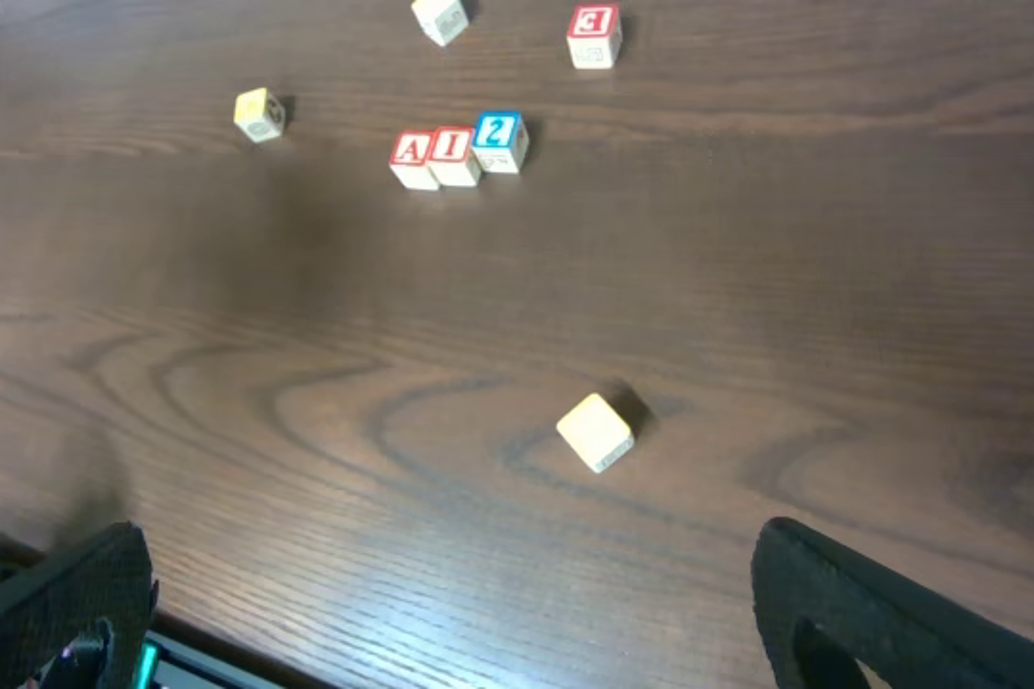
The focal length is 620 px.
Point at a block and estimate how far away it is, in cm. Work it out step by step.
Location: (594, 35)
Opposite edges: (567, 36), (621, 36)
Apparent size = 621 − 567 = 54 px
Real size ≈ 3.7 cm
Distance = focal length × real size / apparent size = 620 × 3.7 / 54 = 42.5 cm
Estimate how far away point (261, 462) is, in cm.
44.5
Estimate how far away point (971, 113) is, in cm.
35.0
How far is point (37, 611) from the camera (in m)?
0.073
